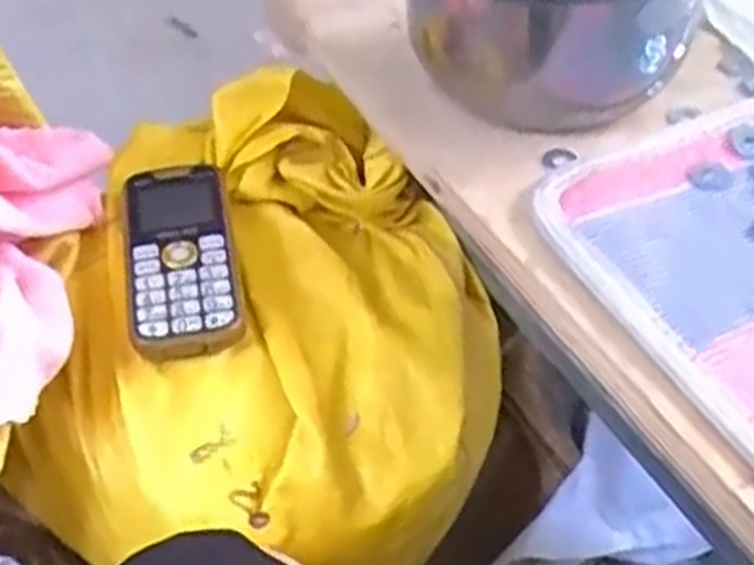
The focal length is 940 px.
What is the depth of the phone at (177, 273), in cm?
52.3
